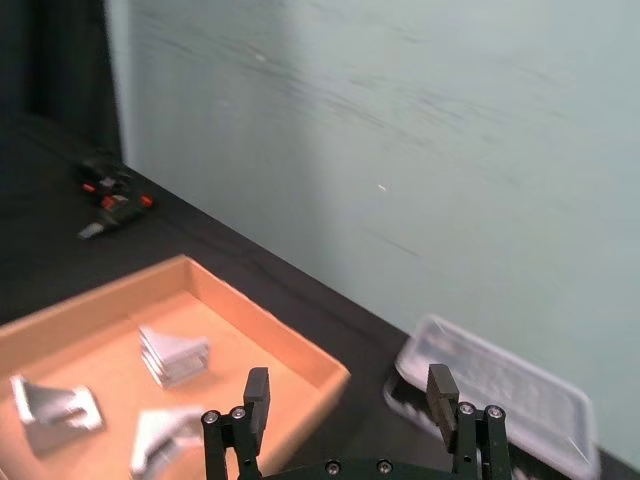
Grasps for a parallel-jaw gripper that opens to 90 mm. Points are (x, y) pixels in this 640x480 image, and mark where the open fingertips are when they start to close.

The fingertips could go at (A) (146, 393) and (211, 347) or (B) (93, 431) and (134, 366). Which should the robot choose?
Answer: A

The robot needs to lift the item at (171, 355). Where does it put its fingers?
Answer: [[120, 359], [220, 372]]

